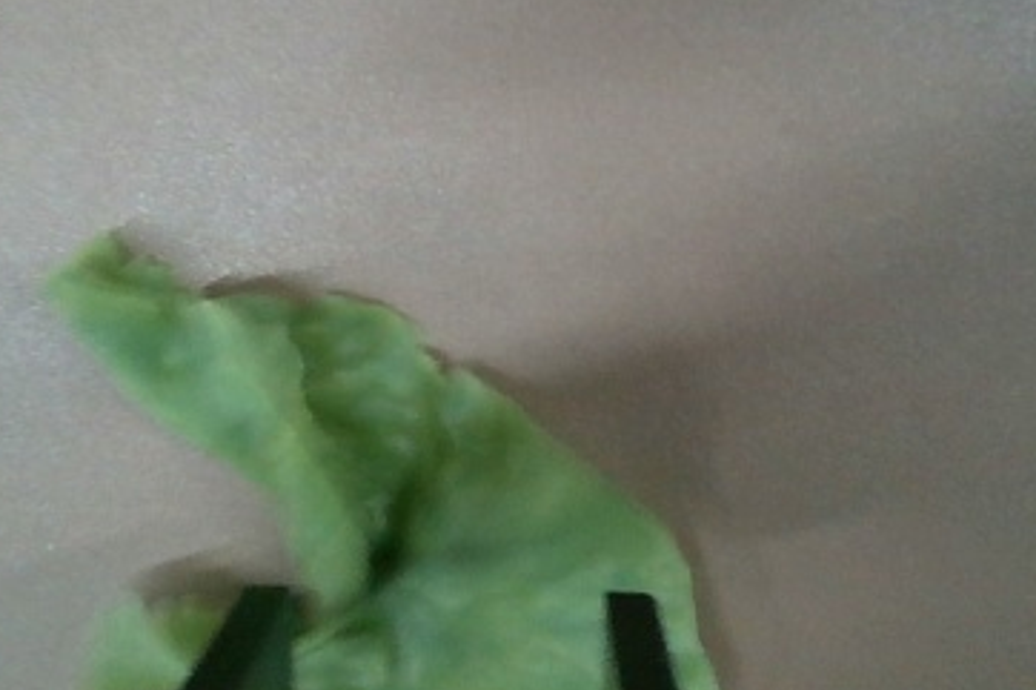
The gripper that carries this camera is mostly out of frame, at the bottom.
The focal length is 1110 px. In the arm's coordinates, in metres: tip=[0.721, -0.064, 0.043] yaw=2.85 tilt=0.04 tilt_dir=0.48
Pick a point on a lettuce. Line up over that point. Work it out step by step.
Lettuce: at (379, 611)
Spot straight below the gripper: (466, 572)
Gap right in the picture ≈ -0.017 m
Gap up in the picture ≈ -0.007 m
Picture right, in the arm's axes = (cos(yaw), sin(yaw)) = (cos(2.85), sin(2.85)) = (-0.958, 0.287)
Picture up, in the arm's axes = (-sin(yaw), cos(yaw)) = (-0.287, -0.958)
Move = gap right * picture right + gap up * picture up = -0.017 * (-0.958, 0.287) + (-0.007) * (-0.287, -0.958) = (0.018, 0.002) m
Target = tip + move = (0.721, -0.064) + (0.018, 0.002) = (0.739, -0.062) m
Distance to move = sqrt(0.018^2 + 0.002^2) = 0.018 m
Lined up before the move (within 0.02 m)? 0.018 < 0.02, so yes
